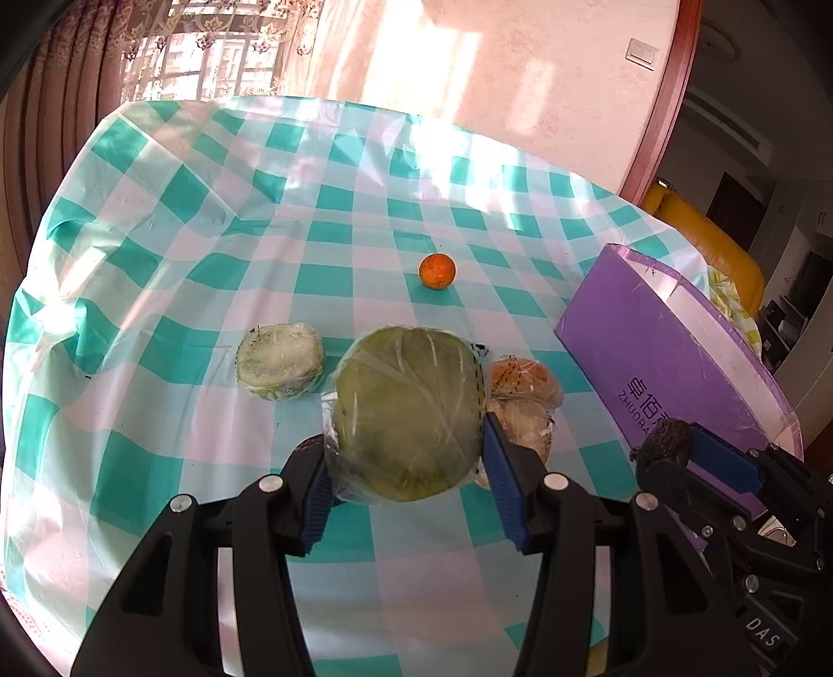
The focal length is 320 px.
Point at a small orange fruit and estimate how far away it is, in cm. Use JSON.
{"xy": [438, 268], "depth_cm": 32.0}
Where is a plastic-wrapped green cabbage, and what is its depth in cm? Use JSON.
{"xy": [406, 400], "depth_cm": 9.8}
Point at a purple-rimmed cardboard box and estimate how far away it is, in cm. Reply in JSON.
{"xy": [652, 344], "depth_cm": 21.5}
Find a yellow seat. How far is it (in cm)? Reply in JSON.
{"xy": [666, 205], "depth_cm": 105.8}
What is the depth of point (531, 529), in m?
0.063
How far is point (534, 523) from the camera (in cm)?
6.5
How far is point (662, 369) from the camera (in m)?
0.205
